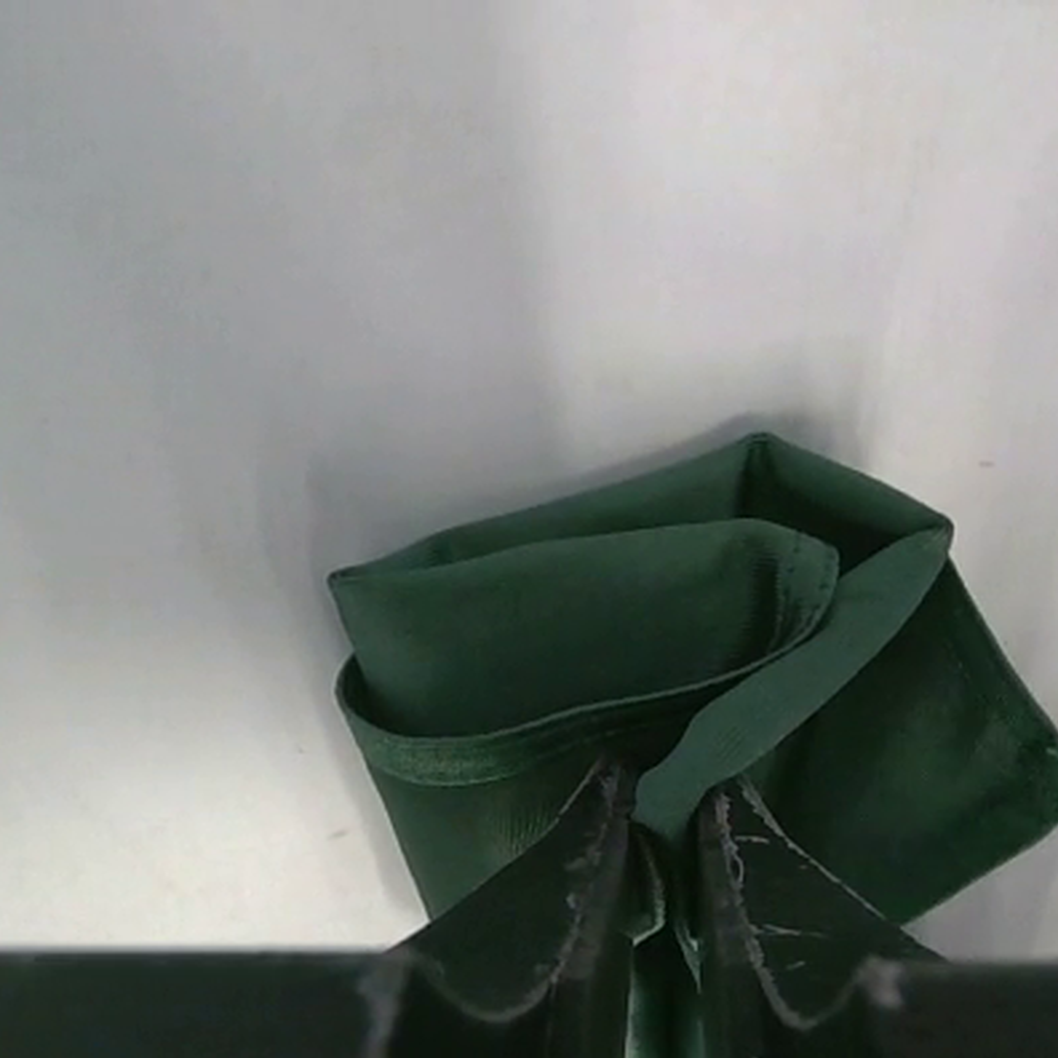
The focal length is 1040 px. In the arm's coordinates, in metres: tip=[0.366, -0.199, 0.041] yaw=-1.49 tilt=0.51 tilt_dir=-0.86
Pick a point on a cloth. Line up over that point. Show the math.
Cloth: at (613, 629)
Going straight down, the gripper lands at: (648, 766)
Offset right in the image: about -0.001 m
Offset up in the image: about 0.019 m
Image right, in the arm's axes = (cos(yaw), sin(yaw)) = (cos(-1.49), sin(-1.49)) = (0.081, -0.997)
Image up, in the arm's axes = (-sin(yaw), cos(yaw)) = (0.997, 0.081)
Move = offset right * image right + offset up * image up = -0.001 * (0.081, -0.997) + 0.019 * (0.997, 0.081) = (0.019, 0.003) m
Goal = tip + move = (0.366, -0.199) + (0.019, 0.003) = (0.385, -0.196) m
Distance to move = sqrt(0.019^2 + 0.003^2) = 0.019 m
Already lined up (within 0.02 m)? 0.019 < 0.02, so yes
